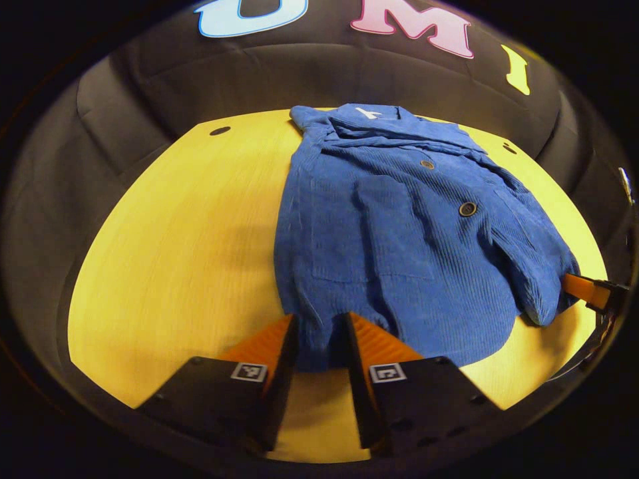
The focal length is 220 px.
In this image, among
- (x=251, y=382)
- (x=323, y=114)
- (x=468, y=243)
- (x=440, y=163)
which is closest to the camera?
(x=251, y=382)

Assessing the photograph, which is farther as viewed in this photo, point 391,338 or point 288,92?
point 288,92

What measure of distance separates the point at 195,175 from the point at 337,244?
261mm

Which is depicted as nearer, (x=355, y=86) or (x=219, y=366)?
(x=219, y=366)

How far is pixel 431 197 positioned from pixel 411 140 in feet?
0.55

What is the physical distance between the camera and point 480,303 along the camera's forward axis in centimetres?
14.4

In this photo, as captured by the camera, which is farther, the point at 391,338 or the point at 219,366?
the point at 391,338

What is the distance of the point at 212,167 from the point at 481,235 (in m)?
0.39

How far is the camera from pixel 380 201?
0.740ft

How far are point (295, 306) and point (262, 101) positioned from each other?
1.920 feet

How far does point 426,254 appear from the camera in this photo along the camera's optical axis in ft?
0.60

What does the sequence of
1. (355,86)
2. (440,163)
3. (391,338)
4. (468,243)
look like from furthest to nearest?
(355,86)
(440,163)
(468,243)
(391,338)

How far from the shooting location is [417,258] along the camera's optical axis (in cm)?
17.9

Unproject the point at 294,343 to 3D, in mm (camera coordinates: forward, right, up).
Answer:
(116, -15, -72)

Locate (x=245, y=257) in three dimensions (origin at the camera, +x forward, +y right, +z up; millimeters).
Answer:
(186, -67, -18)

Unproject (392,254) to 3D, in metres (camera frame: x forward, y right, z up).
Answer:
(0.180, 0.064, -0.015)

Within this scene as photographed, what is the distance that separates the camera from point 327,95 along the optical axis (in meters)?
0.44

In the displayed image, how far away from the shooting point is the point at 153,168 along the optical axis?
12.72 inches

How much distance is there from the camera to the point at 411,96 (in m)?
0.41

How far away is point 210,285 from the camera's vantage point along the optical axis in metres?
0.17

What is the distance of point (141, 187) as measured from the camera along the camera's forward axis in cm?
28.4

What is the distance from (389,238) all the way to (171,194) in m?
0.30

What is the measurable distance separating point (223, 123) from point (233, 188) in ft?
1.21
